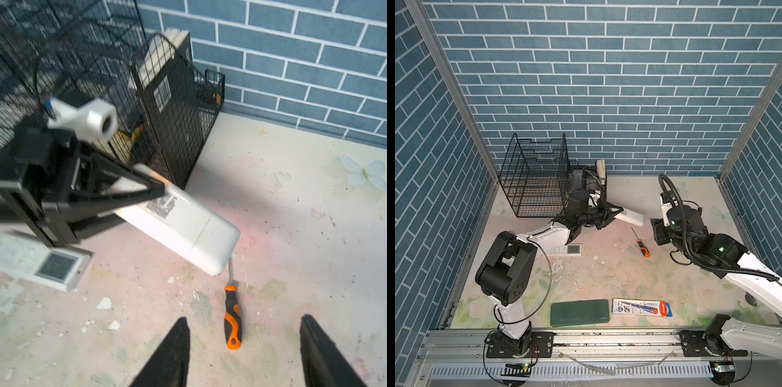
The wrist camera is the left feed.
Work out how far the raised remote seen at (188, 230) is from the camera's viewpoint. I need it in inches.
8.2 in

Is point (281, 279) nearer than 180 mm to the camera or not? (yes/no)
No

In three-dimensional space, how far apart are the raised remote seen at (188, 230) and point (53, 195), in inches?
4.0 in

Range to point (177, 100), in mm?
359 mm

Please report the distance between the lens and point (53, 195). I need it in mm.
179 mm

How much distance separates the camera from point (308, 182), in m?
0.427 m

